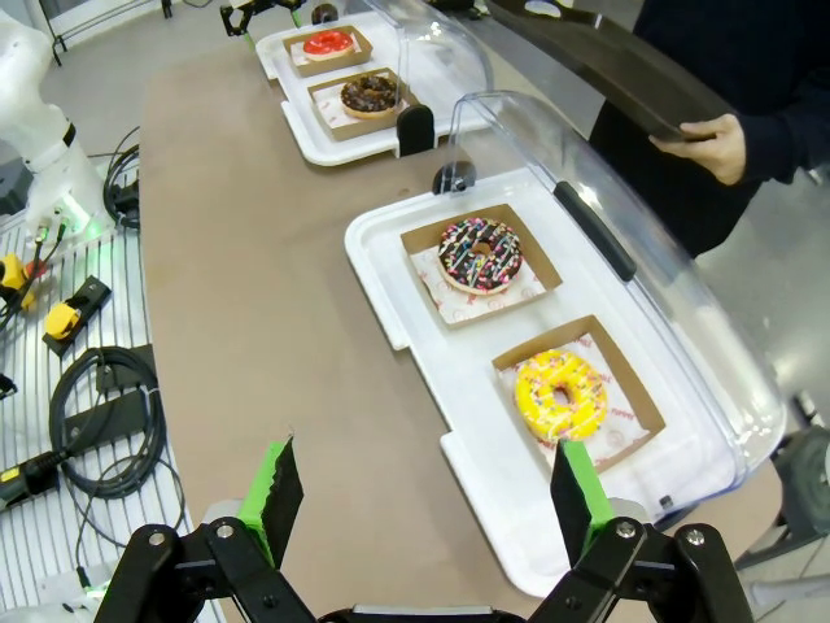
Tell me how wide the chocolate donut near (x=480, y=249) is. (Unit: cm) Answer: 9.2 cm
